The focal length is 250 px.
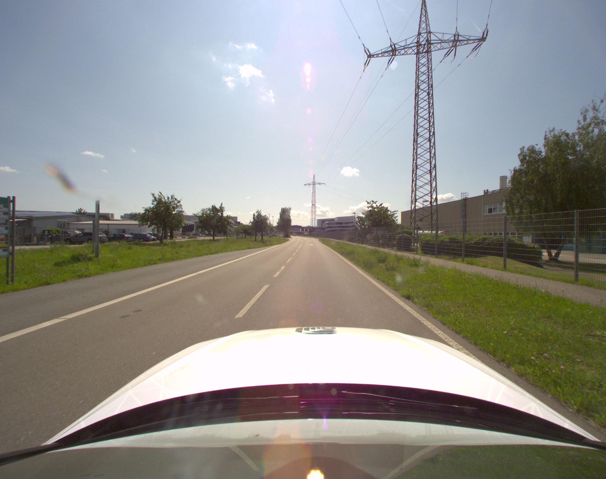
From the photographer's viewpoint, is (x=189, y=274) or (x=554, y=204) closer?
(x=189, y=274)

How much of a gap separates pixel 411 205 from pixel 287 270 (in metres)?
30.5

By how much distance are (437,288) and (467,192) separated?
58465 millimetres

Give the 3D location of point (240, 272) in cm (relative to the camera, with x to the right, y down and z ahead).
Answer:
(-261, 134, 1049)

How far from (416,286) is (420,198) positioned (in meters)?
32.8

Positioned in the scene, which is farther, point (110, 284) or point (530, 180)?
point (530, 180)

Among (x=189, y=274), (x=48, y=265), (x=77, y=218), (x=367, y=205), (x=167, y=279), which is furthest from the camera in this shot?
(x=77, y=218)

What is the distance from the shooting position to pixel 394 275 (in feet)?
27.0

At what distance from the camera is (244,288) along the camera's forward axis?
716 cm

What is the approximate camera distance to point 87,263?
10907 mm

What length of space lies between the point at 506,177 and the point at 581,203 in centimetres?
598

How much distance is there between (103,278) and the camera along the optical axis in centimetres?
952

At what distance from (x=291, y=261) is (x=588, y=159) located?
1886 centimetres

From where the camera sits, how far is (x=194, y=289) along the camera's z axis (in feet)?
24.0

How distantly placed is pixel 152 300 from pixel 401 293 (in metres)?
6.00

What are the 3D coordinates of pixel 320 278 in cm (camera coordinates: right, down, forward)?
(63, 134, 863)

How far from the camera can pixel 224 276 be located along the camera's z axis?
9502 millimetres

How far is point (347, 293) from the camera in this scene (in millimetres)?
6299

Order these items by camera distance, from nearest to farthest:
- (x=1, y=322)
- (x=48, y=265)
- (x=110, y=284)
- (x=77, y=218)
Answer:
1. (x=1, y=322)
2. (x=110, y=284)
3. (x=48, y=265)
4. (x=77, y=218)

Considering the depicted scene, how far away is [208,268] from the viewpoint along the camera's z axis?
38.4ft

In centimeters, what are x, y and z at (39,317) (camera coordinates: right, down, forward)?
(-515, 149, 508)

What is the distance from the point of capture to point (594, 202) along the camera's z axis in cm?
1484

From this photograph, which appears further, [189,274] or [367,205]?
[367,205]
